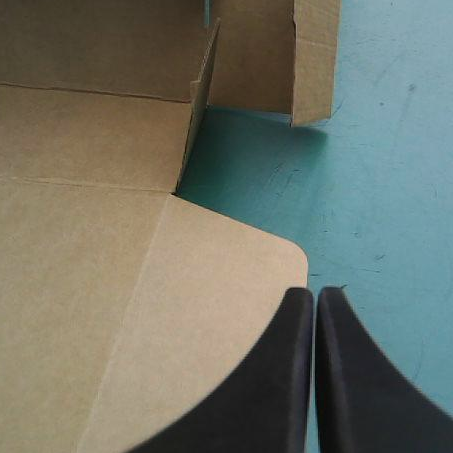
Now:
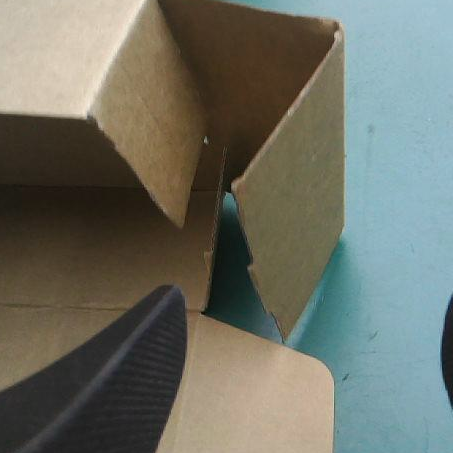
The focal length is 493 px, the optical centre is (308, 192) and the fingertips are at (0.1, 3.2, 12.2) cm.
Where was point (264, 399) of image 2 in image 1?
[232, 271]
